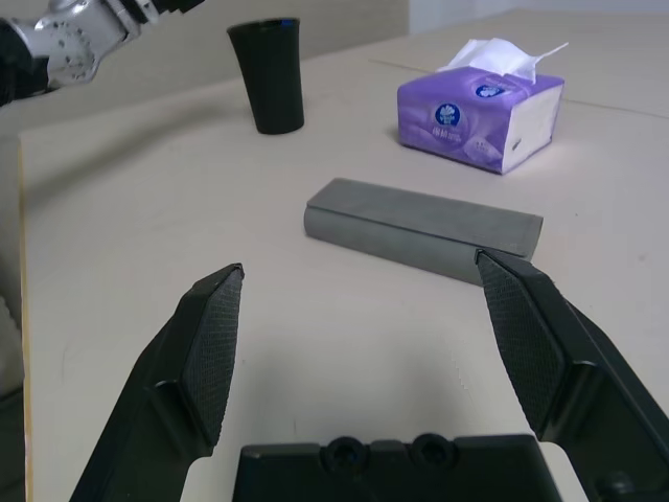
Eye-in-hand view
Roughly how far is pixel [165, 273] from the case at [423, 227] in the actual scene, in cm? Number only. 18.3
Roughly how far is pixel [445, 189] from pixel [582, 162] in the actual scene, in cm? Number only. 13.0
Roughly how far is pixel [570, 61] from pixel [549, 101] in the actual scene, in cm? Number only. 35.0
Roughly how far is pixel [69, 133] from pixel [332, 73] in the actual scene, in cm? Number only. 43.0
What's the z-distance of the case at [423, 227] from the camera, in cm? Number only. 25.4
Nearer to camera: pixel [570, 61], or pixel [445, 189]? pixel [445, 189]
Find the depth of pixel [165, 273]. Measure in cm. Number only. 29.6
Tell me the distance from the camera to pixel [69, 133]. Measure in cm. Number only. 59.7
